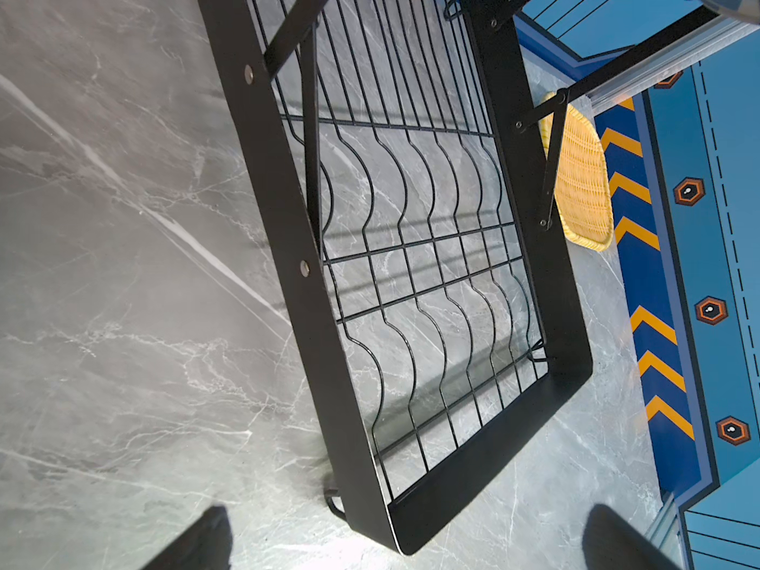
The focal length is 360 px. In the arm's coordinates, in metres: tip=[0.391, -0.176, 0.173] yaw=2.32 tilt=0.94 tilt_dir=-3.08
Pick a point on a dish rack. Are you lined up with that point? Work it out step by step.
Dish rack: at (378, 96)
Spot straight below the gripper: (235, 456)
Gap right in the image ≈ 0.086 m
Gap up in the image ≈ 0.266 m
Image right, in the arm's axes = (cos(yaw), sin(yaw)) = (cos(2.32), sin(2.32)) = (-0.681, 0.732)
Image up, in the arm's axes = (-sin(yaw), cos(yaw)) = (-0.732, -0.681)
Move = gap right * image right + gap up * image up = 0.086 * (-0.681, 0.732) + 0.266 * (-0.732, -0.681) = (-0.253, -0.118) m
Target = tip + move = (0.391, -0.176) + (-0.253, -0.118) = (0.138, -0.294) m
Length of the move = sqrt((-0.253)^2 + (-0.118)^2) = 0.279 m
Lined up (within 0.02 m)? 0.279 >= 0.02, so no
